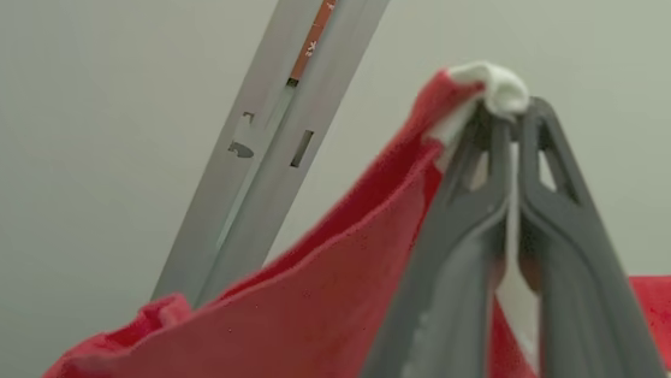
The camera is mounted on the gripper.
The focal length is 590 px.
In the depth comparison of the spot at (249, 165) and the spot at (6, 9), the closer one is the spot at (6, 9).
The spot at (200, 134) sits 50.2 cm from the camera.
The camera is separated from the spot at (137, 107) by 48.0 cm.
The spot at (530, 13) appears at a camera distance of 51.9 cm.
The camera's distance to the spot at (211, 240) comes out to 55.2 cm.
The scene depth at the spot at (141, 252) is 53.9 cm.
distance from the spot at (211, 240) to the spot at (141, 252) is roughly 5.2 cm
